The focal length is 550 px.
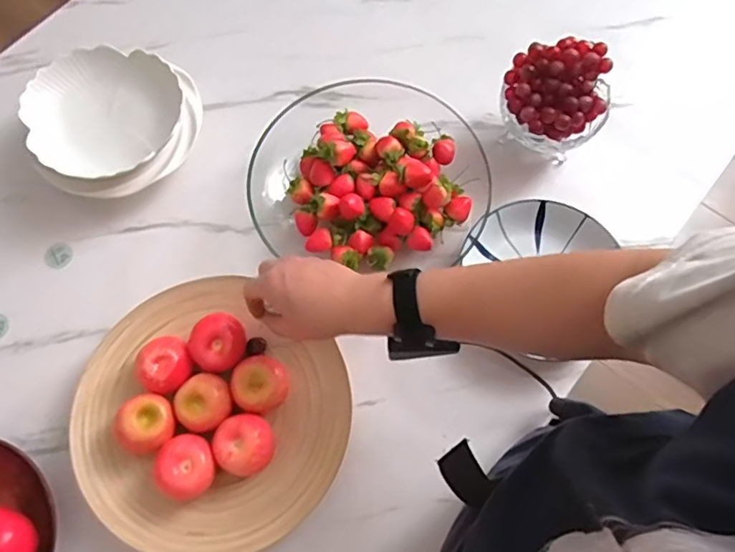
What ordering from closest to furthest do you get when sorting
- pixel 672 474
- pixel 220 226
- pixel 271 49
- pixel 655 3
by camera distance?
1. pixel 672 474
2. pixel 220 226
3. pixel 271 49
4. pixel 655 3

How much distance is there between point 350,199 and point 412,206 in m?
0.074

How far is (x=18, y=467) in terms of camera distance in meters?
0.609

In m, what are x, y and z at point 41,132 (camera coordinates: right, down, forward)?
(-0.400, -0.177, 0.679)

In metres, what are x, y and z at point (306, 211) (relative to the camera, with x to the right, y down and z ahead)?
(-0.073, -0.078, 0.665)

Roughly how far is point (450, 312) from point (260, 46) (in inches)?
21.72

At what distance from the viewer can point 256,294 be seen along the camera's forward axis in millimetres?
541

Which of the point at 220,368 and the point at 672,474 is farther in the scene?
the point at 220,368

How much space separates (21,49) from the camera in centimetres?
81.7

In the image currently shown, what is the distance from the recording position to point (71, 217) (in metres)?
0.720

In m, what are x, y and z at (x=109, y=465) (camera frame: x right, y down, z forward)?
(-0.271, 0.199, 0.580)

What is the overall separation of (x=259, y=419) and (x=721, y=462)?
44.1 centimetres

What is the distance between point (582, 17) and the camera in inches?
36.30

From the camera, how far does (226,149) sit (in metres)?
0.752

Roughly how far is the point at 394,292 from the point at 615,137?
812 mm

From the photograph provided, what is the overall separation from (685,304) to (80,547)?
622mm

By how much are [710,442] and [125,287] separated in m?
0.638

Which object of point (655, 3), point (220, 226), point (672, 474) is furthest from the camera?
point (655, 3)

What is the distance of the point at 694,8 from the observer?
90.4 centimetres

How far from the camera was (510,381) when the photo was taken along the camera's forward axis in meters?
0.628

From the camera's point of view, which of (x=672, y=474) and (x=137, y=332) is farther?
(x=137, y=332)

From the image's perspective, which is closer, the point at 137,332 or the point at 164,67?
the point at 137,332

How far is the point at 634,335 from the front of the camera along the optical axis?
349 mm
